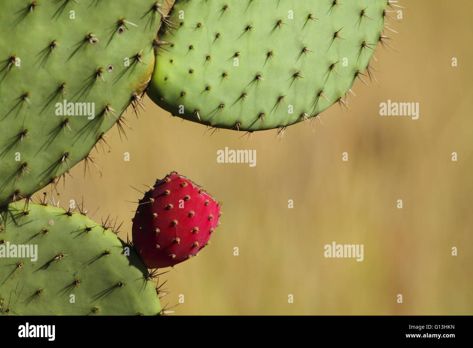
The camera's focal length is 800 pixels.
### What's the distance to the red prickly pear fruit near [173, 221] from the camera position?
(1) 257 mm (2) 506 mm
2

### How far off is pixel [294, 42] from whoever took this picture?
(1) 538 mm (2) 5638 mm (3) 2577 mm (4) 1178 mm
1

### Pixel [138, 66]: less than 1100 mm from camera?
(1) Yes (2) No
1

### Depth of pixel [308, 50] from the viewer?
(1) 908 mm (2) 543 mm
2

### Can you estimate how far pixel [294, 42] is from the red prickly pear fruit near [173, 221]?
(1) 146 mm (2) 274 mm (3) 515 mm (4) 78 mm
1

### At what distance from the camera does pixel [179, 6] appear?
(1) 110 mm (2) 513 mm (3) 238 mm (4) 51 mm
2

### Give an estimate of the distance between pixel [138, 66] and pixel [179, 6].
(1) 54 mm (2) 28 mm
1

